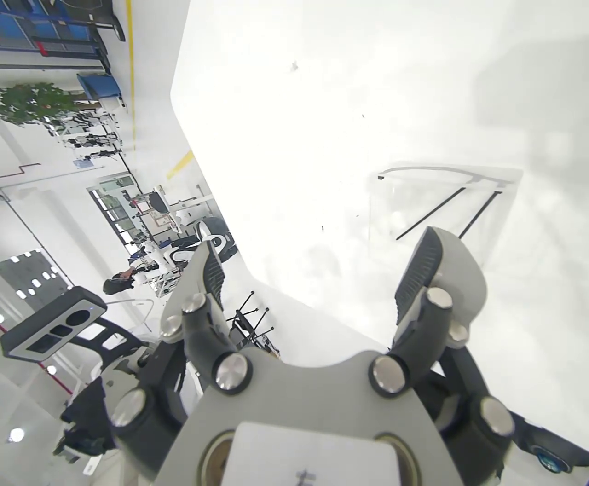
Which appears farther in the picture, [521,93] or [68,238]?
[68,238]

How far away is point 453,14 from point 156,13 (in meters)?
2.843

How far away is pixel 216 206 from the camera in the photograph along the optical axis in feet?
9.798

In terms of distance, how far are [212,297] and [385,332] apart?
1.015ft

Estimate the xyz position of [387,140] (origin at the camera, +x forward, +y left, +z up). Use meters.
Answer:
(0.188, -0.069, 0.080)

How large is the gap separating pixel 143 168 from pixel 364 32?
20.411 feet

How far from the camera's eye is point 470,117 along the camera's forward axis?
14.2 cm

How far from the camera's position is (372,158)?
0.678ft

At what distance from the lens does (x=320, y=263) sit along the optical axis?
36.5cm

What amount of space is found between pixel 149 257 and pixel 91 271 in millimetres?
4075

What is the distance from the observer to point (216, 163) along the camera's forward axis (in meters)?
0.500

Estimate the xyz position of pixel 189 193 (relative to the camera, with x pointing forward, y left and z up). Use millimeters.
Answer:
(3621, 2178, 611)

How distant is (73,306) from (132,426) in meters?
0.260

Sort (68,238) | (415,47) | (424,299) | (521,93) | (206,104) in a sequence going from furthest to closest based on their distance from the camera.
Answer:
(68,238) → (206,104) → (415,47) → (521,93) → (424,299)

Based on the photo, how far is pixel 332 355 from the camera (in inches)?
92.17

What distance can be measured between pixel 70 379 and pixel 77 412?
8.008 m

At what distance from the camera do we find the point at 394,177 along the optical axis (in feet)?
0.653

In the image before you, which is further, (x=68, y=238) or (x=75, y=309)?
(x=68, y=238)

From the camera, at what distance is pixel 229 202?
1.811 feet

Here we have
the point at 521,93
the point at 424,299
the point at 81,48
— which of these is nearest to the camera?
the point at 424,299

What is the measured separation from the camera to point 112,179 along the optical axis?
15.886 ft

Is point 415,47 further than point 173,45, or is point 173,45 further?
point 173,45

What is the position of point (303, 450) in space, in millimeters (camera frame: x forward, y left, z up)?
(44, 2, -48)
